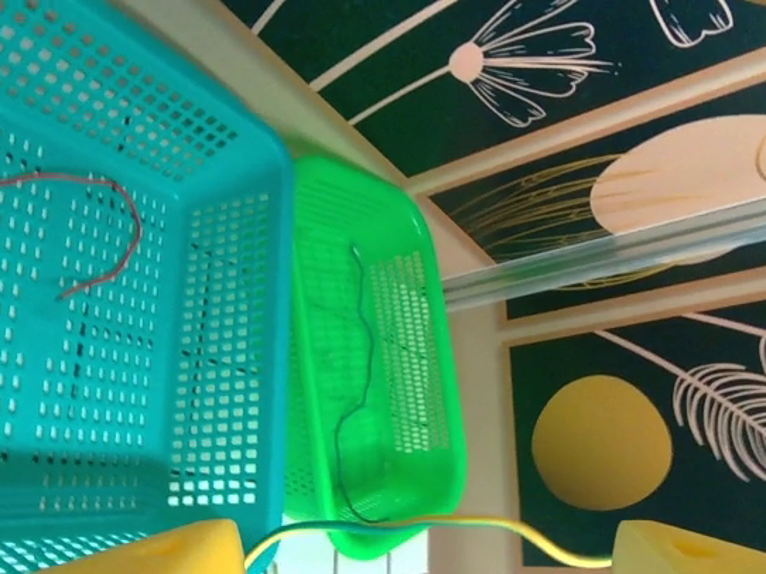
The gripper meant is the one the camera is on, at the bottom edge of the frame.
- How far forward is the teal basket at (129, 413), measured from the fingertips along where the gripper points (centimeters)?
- The teal basket at (129, 413): 28.2 centimeters.
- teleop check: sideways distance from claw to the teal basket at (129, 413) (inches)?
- Close to 8.8 inches left.
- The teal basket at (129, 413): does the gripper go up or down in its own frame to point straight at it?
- Shift down.
